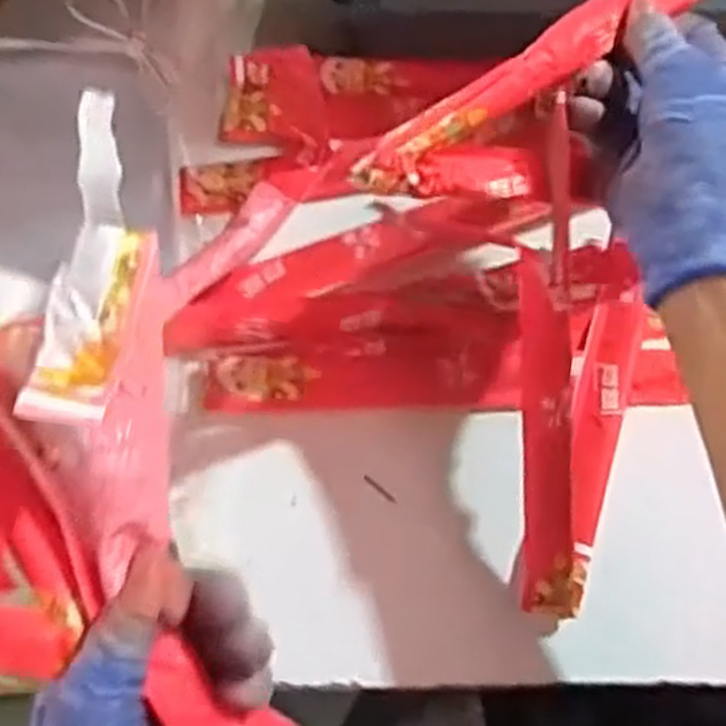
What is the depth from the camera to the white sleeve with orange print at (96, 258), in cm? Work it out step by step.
Edge pixels: (109, 93), (40, 422)
True size across the line of sight: about 11.8 cm
Size in pixels = sqrt((109 - 40)^2 + (422 - 93)^2) = 336 px
Focal length: about 940 px
Distance = focal length * true size / size in pixels = 940 * 11.8 / 336 = 33.0 cm
